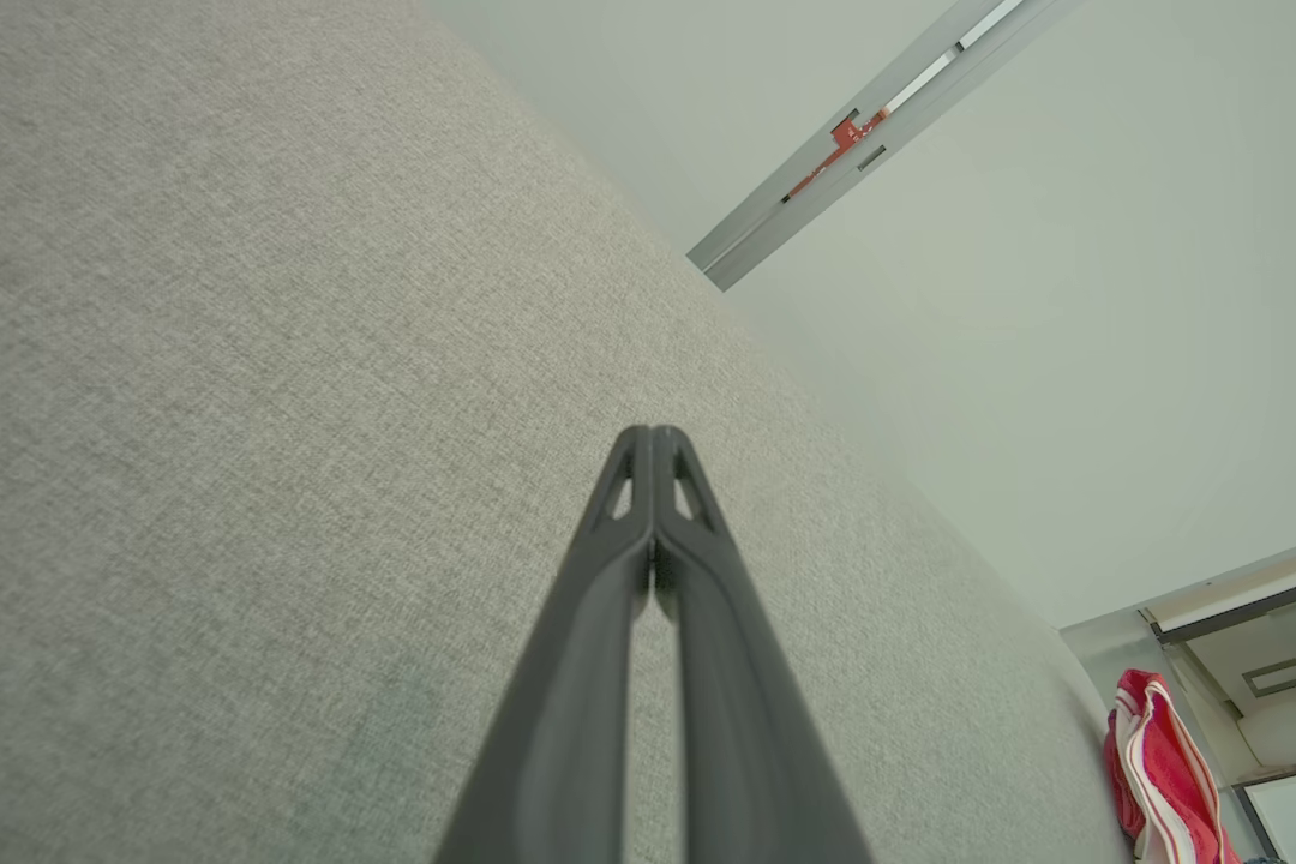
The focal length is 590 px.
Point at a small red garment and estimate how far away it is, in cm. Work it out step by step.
Pixel: (1162, 767)
Edges: (1111, 789), (1204, 759)
Apparent span = sqrt((1204 - 1111)^2 + (789 - 759)^2) = 98 px
Physical span ≈ 7.6 cm
Depth = focal length * physical span / apparent span = 590 * 7.6 / 98 = 45.8 cm
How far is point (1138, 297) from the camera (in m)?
0.70
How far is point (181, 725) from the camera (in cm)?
11.7
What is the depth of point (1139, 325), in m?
0.72
